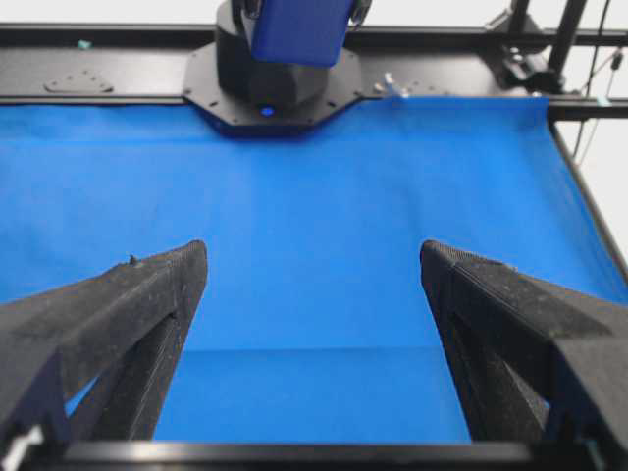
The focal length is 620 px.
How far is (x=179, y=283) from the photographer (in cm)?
14.3

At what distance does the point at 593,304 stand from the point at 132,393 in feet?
0.298

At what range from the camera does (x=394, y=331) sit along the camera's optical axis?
1.657 feet

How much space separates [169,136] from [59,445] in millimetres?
600

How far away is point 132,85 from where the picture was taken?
0.743m

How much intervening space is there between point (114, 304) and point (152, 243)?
18.38 inches

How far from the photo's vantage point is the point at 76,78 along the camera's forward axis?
0.750 metres

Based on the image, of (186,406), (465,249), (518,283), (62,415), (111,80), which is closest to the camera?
(62,415)

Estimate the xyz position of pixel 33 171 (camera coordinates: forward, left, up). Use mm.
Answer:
(628, 272, 60)

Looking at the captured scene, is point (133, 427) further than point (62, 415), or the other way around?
point (133, 427)

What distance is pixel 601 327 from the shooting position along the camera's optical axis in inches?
3.75

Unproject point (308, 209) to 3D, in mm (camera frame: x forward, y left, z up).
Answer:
(600, -5, 21)

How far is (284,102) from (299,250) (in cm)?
19.1

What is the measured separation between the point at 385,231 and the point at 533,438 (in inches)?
18.43

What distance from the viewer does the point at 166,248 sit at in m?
0.562

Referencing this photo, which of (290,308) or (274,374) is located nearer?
(274,374)

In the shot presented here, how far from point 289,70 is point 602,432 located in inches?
23.58

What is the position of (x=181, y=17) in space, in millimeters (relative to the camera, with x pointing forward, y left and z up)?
(859, 169, 295)

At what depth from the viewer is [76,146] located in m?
0.655

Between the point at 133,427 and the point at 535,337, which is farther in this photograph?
the point at 133,427

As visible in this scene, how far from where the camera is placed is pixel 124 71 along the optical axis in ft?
2.513

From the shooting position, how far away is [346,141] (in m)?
0.671

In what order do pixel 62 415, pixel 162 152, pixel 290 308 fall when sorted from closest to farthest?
pixel 62 415 → pixel 290 308 → pixel 162 152
